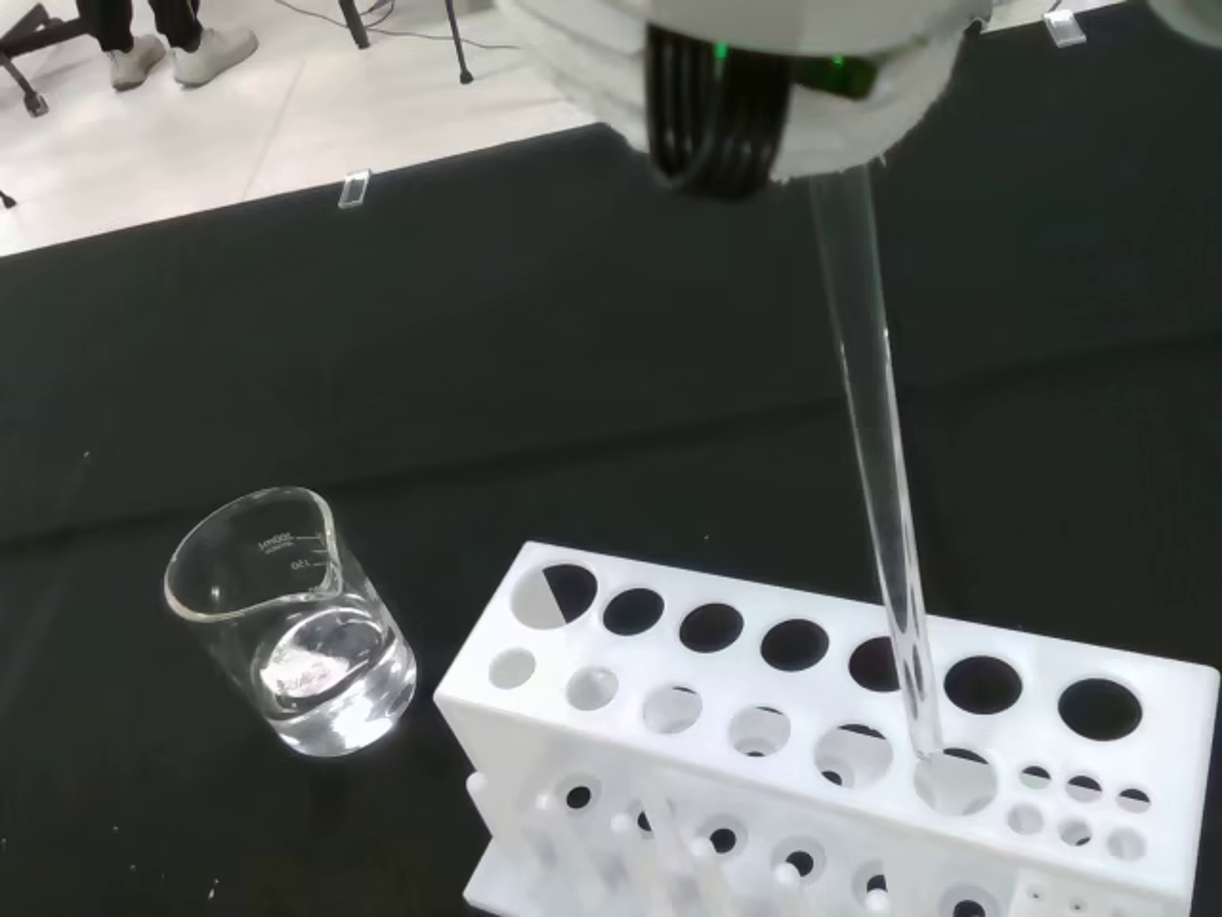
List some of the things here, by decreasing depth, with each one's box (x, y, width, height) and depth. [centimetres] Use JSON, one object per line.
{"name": "clear glass beaker", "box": [164, 487, 252, 270], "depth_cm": 49.8}
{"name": "white plastic test tube rack", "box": [435, 544, 783, 373], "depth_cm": 35.3}

